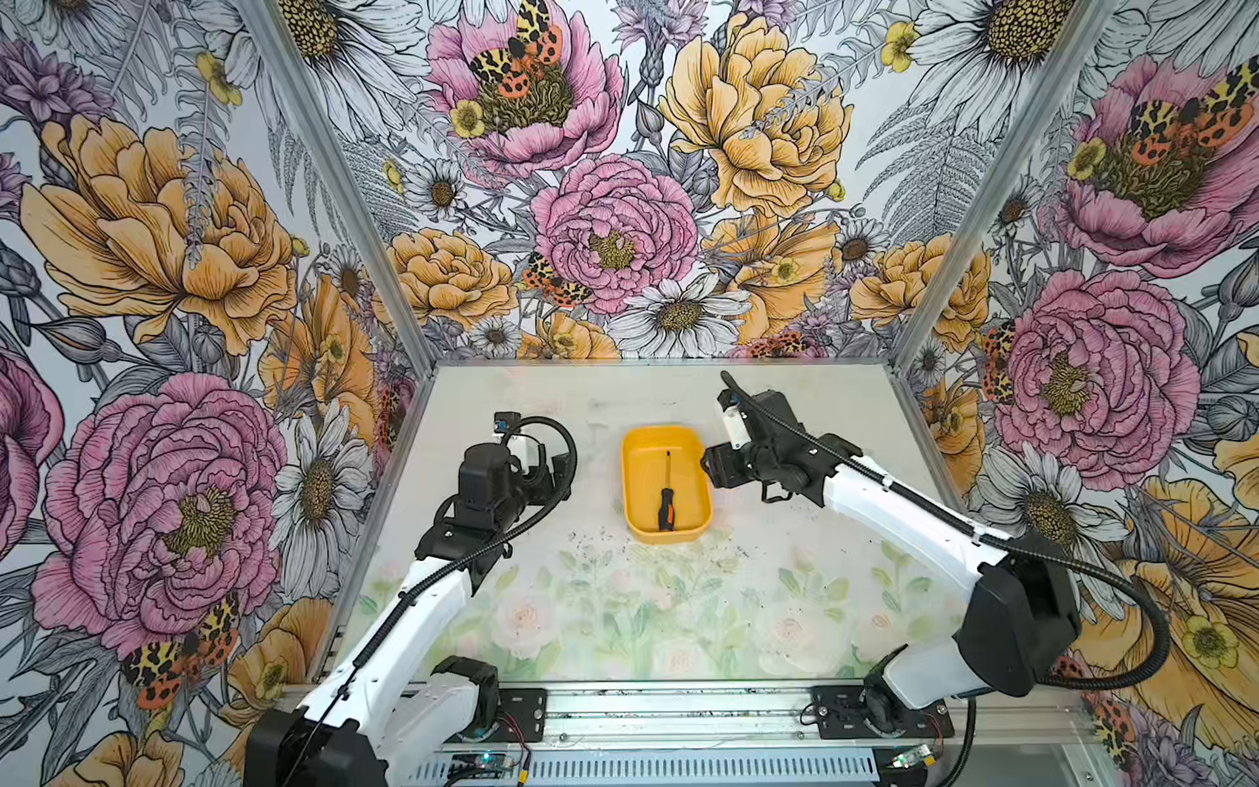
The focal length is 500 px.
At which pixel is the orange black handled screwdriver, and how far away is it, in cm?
(667, 514), 94.0 cm
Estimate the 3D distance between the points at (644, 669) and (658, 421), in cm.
51.2
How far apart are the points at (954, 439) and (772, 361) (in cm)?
44.5
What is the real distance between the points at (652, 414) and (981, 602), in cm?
77.6
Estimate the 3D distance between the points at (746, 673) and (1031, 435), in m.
0.636
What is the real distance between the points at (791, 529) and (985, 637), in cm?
51.3
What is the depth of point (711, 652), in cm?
81.6
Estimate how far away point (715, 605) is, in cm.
86.4
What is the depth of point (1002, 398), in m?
0.934
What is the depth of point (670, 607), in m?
0.862
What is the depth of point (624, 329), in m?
1.199
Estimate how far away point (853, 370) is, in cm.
124.4
